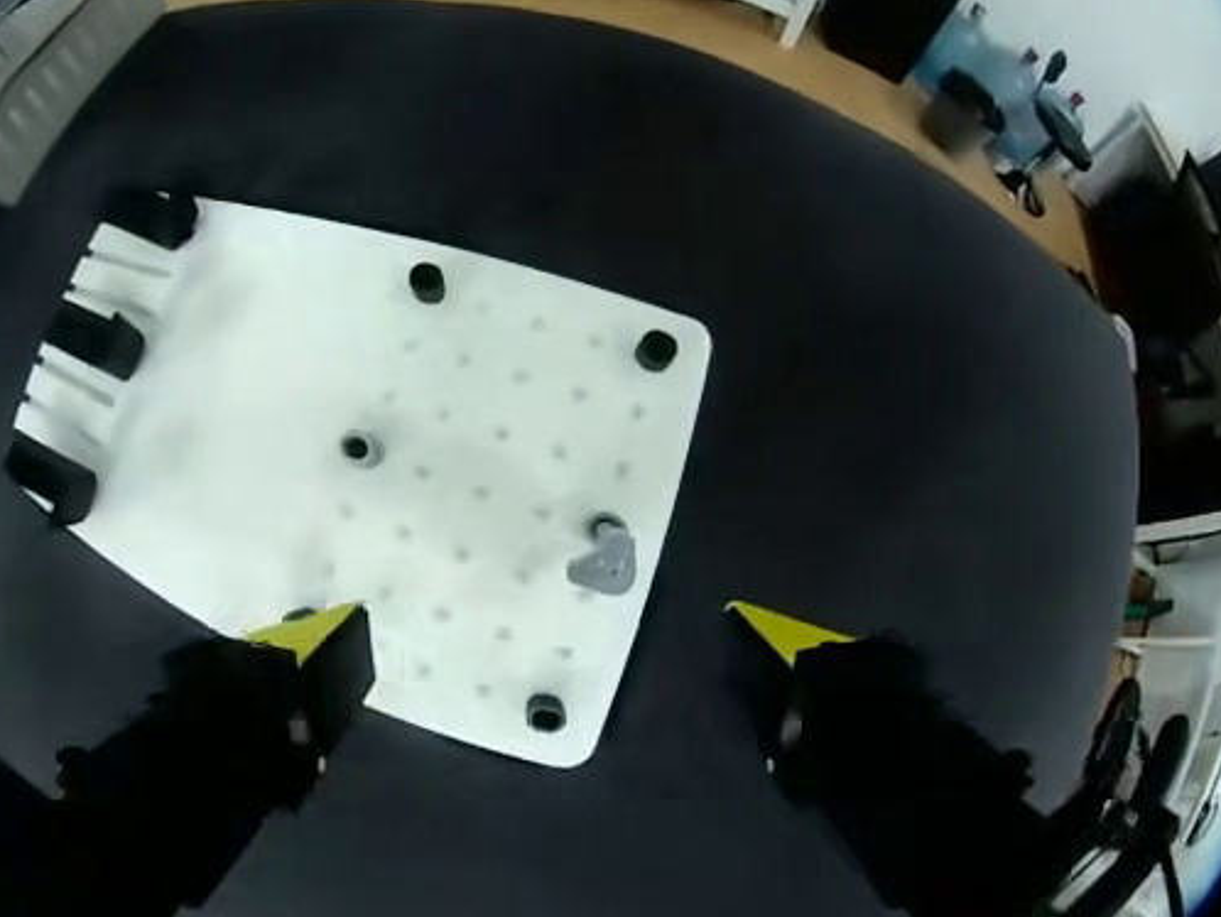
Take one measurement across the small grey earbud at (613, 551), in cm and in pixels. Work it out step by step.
Real size ~ 1.8 cm
Endpoints: (591, 589), (627, 530)
Apparent size = sqrt((627 - 591)**2 + (589 - 530)**2) = 69 px
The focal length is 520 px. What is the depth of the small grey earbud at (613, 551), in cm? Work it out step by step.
Depth = focal length * real size / apparent size = 520 * 1.8 / 69 = 13.6 cm
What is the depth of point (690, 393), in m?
0.174
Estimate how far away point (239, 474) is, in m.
0.155
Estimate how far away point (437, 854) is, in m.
0.137
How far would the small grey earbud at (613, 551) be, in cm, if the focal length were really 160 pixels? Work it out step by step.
Depth = focal length * real size / apparent size = 160 * 1.8 / 69 = 4.2 cm
